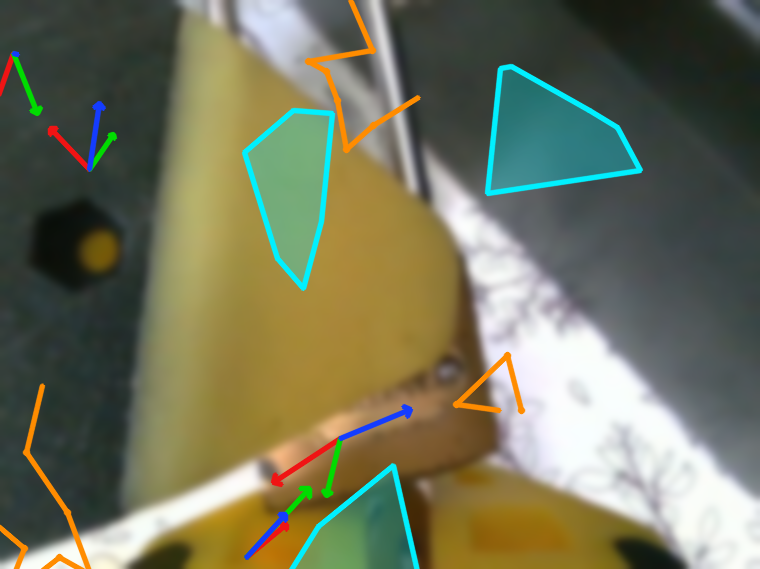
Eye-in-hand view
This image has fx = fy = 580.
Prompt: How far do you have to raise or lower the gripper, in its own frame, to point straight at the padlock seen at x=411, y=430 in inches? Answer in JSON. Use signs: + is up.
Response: {"up_in": 1.1}

